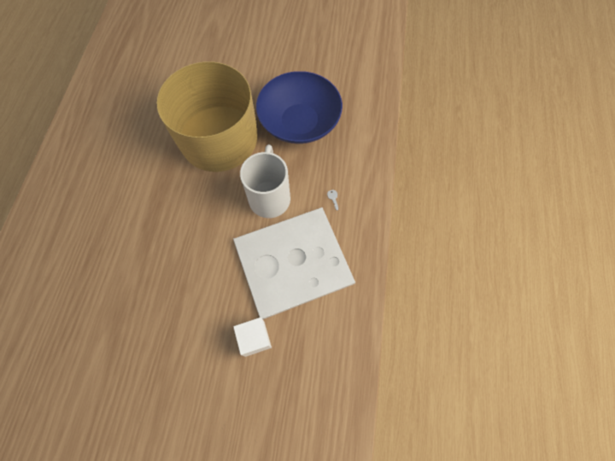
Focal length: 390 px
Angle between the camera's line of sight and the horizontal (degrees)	69
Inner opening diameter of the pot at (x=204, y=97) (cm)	16.1
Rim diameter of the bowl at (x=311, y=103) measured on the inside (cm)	16.4
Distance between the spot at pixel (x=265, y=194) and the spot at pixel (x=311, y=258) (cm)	14.2
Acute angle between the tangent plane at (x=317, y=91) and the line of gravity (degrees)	51
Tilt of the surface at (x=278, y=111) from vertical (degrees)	63
